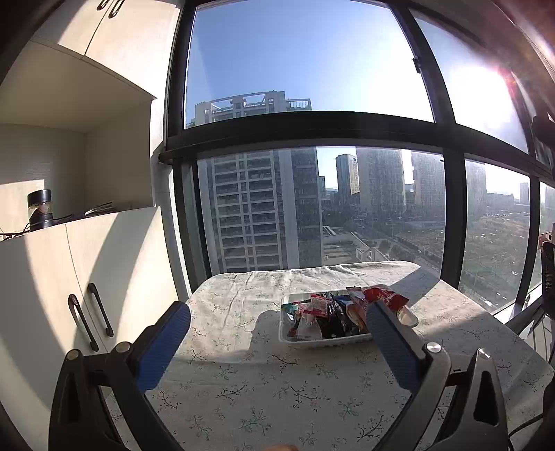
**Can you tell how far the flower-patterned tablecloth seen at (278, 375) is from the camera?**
9.8 in

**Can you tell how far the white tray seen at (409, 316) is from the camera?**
11.9 in

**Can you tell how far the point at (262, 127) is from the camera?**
22.9 in

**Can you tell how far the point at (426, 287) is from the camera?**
16.6 in

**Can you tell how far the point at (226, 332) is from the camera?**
14.2 in

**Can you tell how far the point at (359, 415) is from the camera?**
6.4 in

